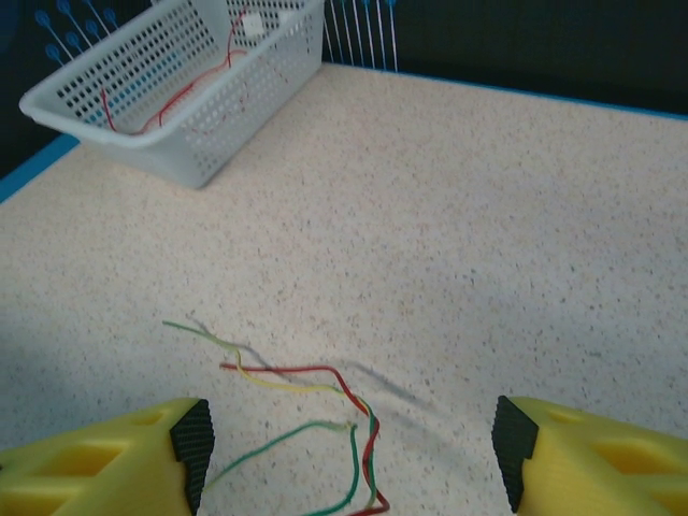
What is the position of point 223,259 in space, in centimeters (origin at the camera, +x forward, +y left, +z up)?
(42.3, 12.3, 0.3)

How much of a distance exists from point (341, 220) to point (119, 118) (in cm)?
38.4

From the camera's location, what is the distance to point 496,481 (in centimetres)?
26.3

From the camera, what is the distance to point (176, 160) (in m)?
0.44

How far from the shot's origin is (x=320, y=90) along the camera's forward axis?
0.57 meters

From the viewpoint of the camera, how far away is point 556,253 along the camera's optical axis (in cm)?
35.1

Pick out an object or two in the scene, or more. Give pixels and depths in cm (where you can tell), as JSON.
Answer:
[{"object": "basket", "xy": [183, 86], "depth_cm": 64.0}, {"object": "red strand", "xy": [306, 370]}]

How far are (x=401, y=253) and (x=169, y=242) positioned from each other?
252 millimetres

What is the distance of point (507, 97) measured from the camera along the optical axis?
1.593 feet

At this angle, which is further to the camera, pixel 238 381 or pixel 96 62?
pixel 96 62

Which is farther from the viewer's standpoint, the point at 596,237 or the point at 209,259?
the point at 209,259

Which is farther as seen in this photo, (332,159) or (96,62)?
(96,62)

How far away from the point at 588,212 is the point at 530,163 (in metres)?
0.08

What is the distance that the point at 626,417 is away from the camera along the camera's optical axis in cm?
27.0

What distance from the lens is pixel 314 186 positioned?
0.46m

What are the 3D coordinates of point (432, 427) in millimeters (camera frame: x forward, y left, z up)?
(290, -60, -114)

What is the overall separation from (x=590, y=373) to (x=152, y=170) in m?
0.48

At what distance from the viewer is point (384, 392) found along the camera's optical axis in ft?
1.02
